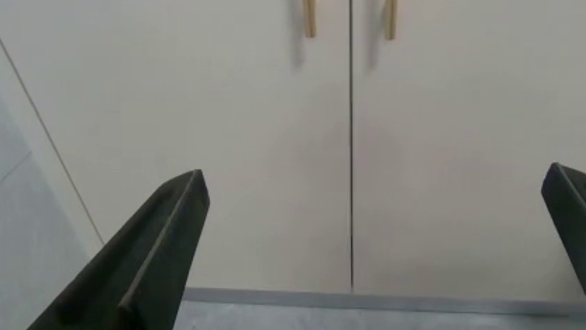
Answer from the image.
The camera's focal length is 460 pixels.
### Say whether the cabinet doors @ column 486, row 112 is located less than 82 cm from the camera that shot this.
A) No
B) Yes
B) Yes

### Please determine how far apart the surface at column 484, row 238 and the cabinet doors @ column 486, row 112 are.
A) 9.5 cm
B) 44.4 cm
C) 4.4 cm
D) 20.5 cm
D) 20.5 cm

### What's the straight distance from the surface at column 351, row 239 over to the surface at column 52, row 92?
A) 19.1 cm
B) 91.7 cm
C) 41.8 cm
C) 41.8 cm

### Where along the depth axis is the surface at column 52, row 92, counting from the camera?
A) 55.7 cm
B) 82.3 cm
A) 55.7 cm

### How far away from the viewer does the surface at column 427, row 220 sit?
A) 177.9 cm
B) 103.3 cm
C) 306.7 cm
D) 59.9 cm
D) 59.9 cm

